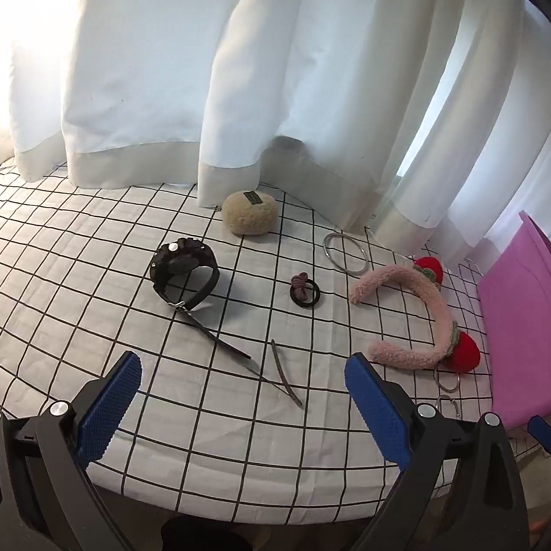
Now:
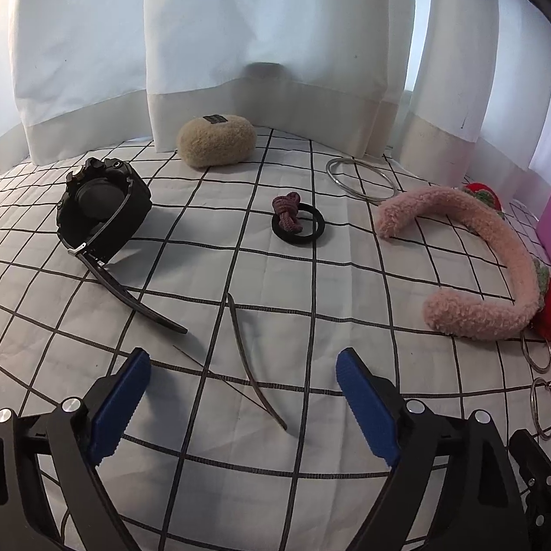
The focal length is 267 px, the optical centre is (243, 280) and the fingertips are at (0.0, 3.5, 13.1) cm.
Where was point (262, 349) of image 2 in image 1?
[287, 367]
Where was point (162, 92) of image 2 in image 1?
[214, 165]
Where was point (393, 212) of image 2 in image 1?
[361, 289]
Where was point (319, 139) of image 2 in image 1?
[319, 210]
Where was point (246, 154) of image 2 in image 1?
[271, 227]
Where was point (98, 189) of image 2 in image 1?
[184, 260]
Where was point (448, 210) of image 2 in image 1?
[401, 280]
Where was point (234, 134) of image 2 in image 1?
[266, 215]
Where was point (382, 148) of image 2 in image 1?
[365, 220]
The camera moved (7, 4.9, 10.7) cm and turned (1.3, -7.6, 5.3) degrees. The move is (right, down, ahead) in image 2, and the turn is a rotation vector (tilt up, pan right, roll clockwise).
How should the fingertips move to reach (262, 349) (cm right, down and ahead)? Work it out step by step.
In image 1: (287, 367)
Lens distortion: small
Corrected for the turn = (287, 367) rotated by (-1.3, 7.6, -5.3) degrees = (333, 371)
Shift in x = 333 - 262 = 71 px
Pixels from centre = 333 - 243 = 90 px
Depth = (focal length * move right - pixels from centre * move ahead) / shift = (267 * 7 - 90 * 10.7) / 71 = (1869 - 963) / 71 = 906 / 71 = 12.8 cm
Right of the camera = (x - centre x) * depth / focal length = (262 - 243) * 12.8 / 267 = 0.9 cm
Down from the camera = (y - centre y) * depth / focal length = (349 - 280) * 12.8 / 267 = 3.3 cm
From the fingertips = (right, down, depth) - fingertips = (0.9, 3.3, 12.8) - (0.0, 3.5, 13.1) = (0.9, -0.2, -0.3) cm
If I closed now, would that point be between the fingertips? yes
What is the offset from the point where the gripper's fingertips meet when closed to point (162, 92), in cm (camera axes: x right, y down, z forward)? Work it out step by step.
In image 1: (214, 165)
Lens distortion: too large to triangulate
Depth: about 20.1 cm
Right of the camera: about -7.8 cm
Down from the camera: about -18.1 cm
From the fingertips = (right, down, depth) - fingertips = (-7.8, -18.1, 20.1) - (0.0, 3.5, 13.1) = (-7.8, -21.6, 7.0) cm
If I closed now, would that point be between the fingertips? no
